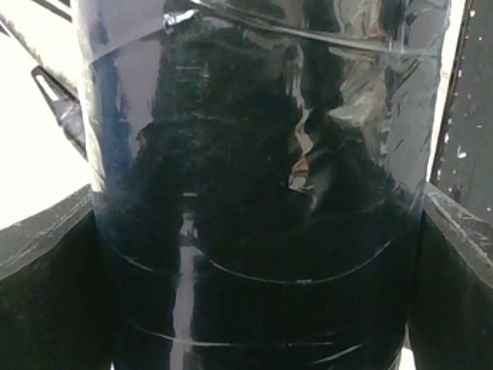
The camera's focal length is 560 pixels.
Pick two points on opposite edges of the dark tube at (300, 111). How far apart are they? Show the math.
Actual span ~ 5.8 cm
Edges: (85, 111), (432, 111)
Span in pixels = 432 - 85 = 347 px
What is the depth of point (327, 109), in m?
0.082
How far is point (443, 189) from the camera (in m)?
0.320
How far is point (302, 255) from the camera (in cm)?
8.8
